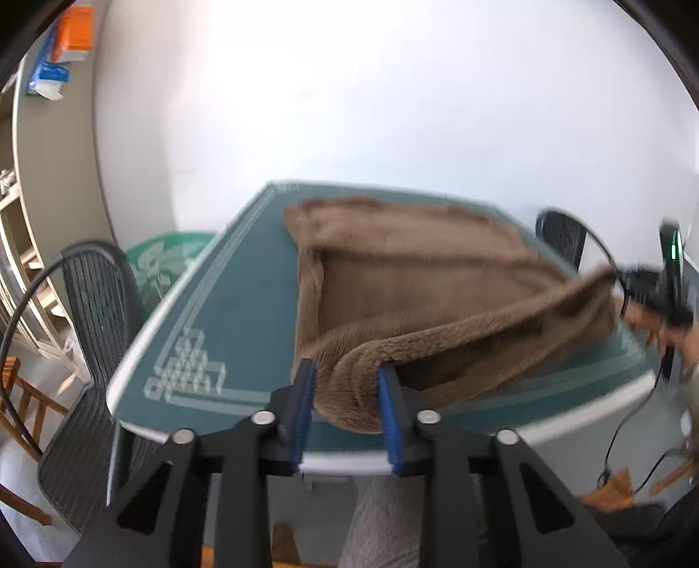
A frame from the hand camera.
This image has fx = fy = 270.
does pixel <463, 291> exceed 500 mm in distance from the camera no
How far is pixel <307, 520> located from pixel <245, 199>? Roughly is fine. 1049 mm
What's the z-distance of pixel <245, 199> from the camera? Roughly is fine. 784 mm
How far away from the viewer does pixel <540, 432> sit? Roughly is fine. 170 mm
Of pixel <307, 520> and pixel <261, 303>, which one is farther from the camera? pixel <307, 520>
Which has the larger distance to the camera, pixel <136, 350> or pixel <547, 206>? pixel <547, 206>
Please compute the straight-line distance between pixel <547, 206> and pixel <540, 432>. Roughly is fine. 932 mm
